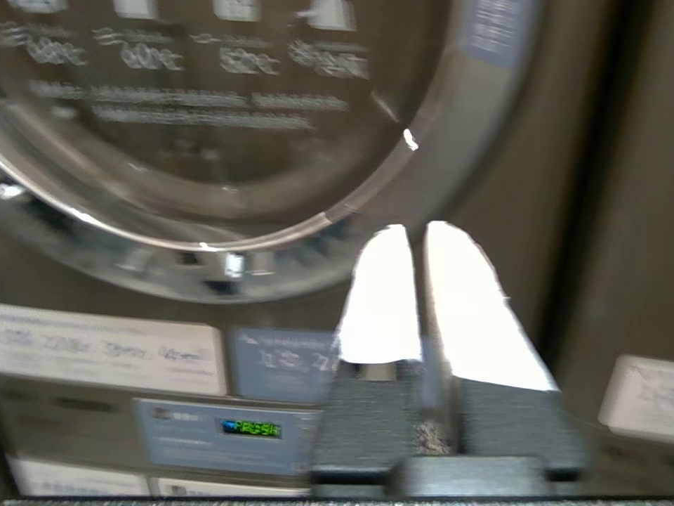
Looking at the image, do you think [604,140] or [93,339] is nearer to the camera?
[604,140]

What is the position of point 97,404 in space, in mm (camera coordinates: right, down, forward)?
(-281, 179, 573)

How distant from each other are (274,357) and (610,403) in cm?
35.0

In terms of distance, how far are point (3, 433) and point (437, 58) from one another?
0.708 meters

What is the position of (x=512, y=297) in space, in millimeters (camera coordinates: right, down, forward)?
(169, 43, 429)

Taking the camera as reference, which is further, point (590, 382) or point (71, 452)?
point (71, 452)

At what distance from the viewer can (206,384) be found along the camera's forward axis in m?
0.524

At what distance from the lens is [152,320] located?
0.499 m

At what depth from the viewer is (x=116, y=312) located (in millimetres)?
503

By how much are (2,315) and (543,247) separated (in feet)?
1.872

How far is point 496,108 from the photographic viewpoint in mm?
326

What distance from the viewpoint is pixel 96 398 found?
56.8 centimetres

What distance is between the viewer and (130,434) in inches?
23.09

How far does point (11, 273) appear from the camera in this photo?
50.7 cm

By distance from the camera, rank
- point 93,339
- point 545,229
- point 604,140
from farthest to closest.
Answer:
point 93,339
point 545,229
point 604,140

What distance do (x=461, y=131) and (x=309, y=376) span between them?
0.975 feet

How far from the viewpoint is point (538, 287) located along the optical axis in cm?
42.3

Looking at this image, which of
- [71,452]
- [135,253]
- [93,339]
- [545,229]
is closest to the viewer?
[545,229]

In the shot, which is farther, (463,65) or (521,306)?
(521,306)

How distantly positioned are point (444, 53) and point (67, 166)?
0.358 metres

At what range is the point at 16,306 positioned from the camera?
1.729 ft

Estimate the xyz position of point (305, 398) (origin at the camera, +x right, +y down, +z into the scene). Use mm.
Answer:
(-33, 160, 513)

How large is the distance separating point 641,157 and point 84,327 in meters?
0.565
